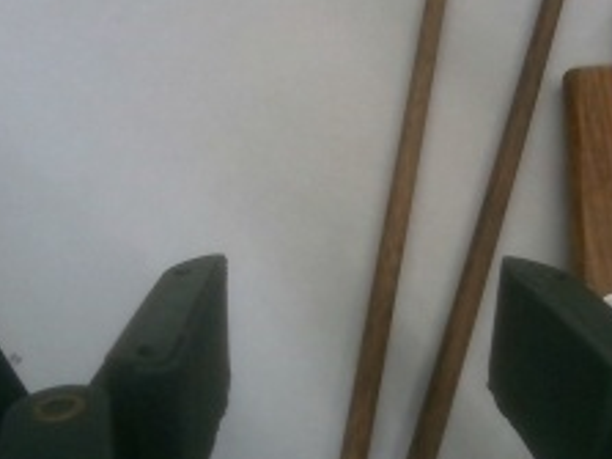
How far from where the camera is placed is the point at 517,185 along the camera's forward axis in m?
0.153

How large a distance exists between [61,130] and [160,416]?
0.120m

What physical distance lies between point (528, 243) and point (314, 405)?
0.067m

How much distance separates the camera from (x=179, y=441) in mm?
72

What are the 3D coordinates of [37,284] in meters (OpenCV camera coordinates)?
(-0.071, 0.015, 0.157)

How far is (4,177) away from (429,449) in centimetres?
13.3

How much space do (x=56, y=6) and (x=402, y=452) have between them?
156 millimetres

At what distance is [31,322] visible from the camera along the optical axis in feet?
0.507

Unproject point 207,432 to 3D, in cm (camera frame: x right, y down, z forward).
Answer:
(-1.4, 3.0, 8.5)

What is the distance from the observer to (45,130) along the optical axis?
16.7cm

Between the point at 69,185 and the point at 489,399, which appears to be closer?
the point at 489,399

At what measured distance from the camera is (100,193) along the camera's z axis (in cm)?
16.1

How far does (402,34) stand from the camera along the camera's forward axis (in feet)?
0.543

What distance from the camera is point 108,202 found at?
6.33 inches

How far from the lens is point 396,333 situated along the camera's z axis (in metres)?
0.147

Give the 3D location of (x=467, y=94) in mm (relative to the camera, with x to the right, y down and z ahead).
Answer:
(43, -35, 160)

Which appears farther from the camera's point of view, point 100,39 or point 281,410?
point 100,39

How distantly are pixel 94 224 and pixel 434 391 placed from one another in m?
0.098

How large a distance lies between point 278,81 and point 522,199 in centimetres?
7.2

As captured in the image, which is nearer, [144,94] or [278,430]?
[278,430]

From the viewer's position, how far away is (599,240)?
0.137m
